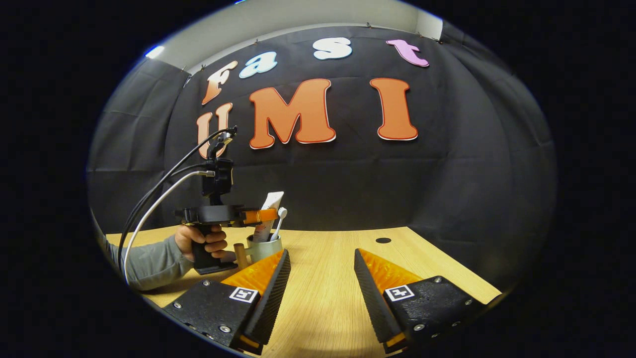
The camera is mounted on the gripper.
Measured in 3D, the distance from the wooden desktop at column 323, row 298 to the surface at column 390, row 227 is 460mm.
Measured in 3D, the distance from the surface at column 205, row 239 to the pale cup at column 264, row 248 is 127mm.
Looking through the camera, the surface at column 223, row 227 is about 562mm away.
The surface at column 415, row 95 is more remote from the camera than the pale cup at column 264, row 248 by 148mm.
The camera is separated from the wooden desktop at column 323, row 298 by 197mm.
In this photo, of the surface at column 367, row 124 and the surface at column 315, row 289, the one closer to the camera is the surface at column 315, row 289.
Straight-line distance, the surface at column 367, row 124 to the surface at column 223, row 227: 729mm.
